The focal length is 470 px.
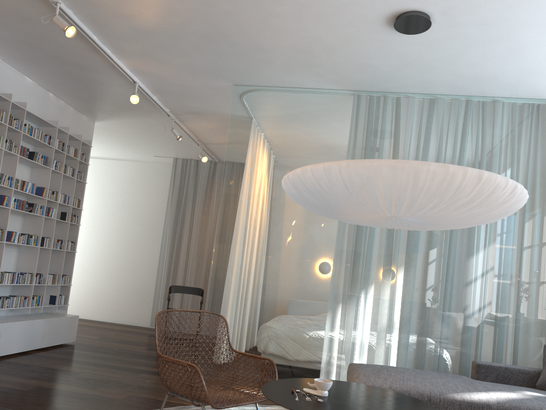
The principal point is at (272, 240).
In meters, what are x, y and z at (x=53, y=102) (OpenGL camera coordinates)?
(-2.48, 1.56, -5.31)

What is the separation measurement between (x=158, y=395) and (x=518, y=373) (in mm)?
2746

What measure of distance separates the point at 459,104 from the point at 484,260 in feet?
4.51

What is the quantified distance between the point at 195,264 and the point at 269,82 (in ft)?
12.3

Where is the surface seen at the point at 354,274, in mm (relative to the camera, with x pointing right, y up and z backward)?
(715, -293, -4119)

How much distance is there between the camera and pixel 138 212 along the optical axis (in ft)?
26.2

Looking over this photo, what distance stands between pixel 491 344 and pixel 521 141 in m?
1.73

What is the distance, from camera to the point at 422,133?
13.6 ft

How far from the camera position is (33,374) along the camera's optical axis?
3935 mm

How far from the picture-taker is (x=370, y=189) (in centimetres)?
243

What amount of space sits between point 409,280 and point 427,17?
80.8 inches

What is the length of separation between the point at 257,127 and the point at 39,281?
2868mm

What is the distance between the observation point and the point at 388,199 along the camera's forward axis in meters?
2.47

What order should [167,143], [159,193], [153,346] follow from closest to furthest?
[153,346], [167,143], [159,193]

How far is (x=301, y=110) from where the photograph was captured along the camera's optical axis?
171 inches

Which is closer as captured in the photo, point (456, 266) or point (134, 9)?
point (134, 9)

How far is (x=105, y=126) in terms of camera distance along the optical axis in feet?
20.8

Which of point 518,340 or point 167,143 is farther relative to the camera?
point 167,143

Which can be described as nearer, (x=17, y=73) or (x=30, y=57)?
(x=30, y=57)

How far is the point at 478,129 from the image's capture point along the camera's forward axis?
13.4 ft

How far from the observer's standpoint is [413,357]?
13.0 feet

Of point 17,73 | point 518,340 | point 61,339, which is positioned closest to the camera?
point 518,340

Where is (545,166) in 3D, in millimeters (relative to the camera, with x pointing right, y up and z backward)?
(2293, 624, -3972)
